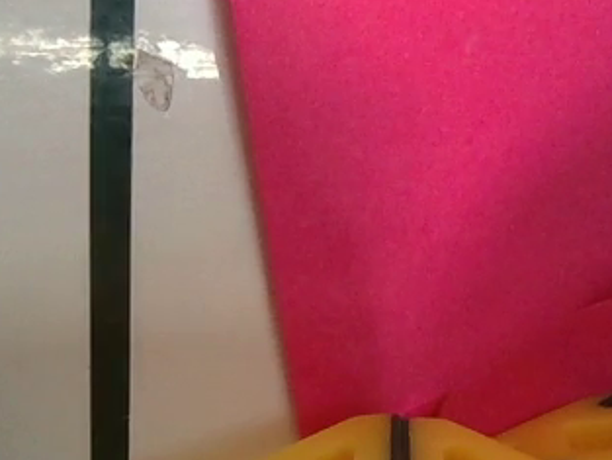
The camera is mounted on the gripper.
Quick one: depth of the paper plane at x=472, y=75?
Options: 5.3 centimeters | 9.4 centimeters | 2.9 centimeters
9.4 centimeters
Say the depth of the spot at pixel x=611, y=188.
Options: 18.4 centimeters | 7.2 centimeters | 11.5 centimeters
11.5 centimeters
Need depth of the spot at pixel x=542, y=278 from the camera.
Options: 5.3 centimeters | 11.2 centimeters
11.2 centimeters
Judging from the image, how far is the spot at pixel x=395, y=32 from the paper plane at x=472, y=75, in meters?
0.014 meters
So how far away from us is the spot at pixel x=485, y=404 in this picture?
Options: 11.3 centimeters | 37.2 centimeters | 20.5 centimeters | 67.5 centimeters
11.3 centimeters
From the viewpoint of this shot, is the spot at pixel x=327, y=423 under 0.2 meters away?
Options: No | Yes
Yes
